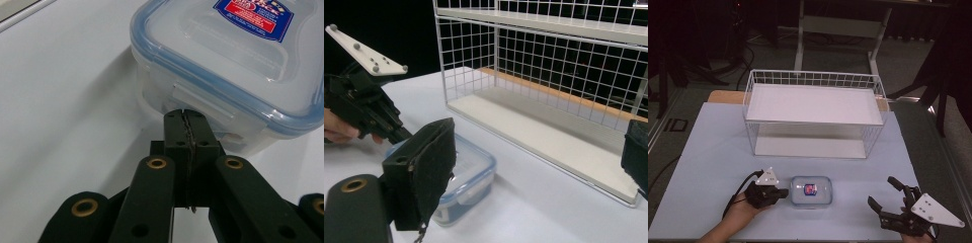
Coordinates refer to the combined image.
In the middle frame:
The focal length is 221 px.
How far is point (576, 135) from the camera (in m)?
0.391
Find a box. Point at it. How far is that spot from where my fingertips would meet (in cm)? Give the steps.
Where the fingertips would meet: at (534, 134), depth ~ 11.2 cm
Box: at (468, 169), depth ~ 24.9 cm
Forward = object depth - fingertip depth = 24.9 - 11.2 = 13.7 cm
Right of the fingertips ~ -6.4 cm
Down from the fingertips ~ 4.8 cm
Distance = sqrt(forward**2 + right**2 + down**2) = sqrt(13.7**2 + (-6.4)**2 + 4.8**2) = 15.9 cm
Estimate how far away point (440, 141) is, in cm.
8.0
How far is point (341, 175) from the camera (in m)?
0.296
